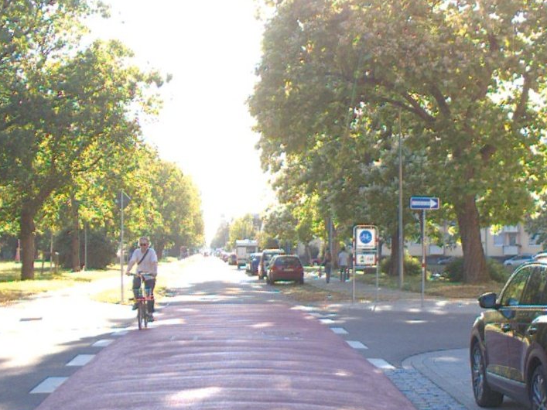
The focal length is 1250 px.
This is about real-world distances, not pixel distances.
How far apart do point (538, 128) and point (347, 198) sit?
2449 centimetres

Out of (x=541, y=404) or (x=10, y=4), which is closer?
(x=541, y=404)

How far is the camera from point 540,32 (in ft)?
127

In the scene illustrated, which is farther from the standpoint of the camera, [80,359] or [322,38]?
[322,38]

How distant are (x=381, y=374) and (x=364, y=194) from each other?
39.3 metres

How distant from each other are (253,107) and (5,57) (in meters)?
8.68

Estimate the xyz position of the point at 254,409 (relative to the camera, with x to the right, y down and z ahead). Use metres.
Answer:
(-0.19, 1.95, 12.46)

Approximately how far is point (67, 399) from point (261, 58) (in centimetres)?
2873

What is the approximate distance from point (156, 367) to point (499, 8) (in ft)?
83.5

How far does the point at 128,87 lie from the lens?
4661 cm

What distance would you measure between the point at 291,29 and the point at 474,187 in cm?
779

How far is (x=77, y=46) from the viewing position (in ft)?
161

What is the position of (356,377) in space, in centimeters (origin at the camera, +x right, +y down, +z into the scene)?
(103, 205, 1549)

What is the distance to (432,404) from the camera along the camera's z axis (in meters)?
13.3

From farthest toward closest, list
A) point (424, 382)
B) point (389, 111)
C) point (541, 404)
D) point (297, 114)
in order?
point (389, 111) → point (297, 114) → point (424, 382) → point (541, 404)

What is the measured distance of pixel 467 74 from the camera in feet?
125

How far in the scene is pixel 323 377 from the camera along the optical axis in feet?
50.9

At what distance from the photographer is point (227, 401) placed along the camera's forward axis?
42.5 feet

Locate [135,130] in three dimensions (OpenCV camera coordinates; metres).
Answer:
(-5.52, -2.85, 50.58)

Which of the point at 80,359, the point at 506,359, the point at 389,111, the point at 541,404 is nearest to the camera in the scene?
the point at 541,404

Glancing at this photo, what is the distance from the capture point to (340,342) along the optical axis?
2112 cm

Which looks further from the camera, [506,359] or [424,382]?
[424,382]

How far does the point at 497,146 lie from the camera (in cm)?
4179
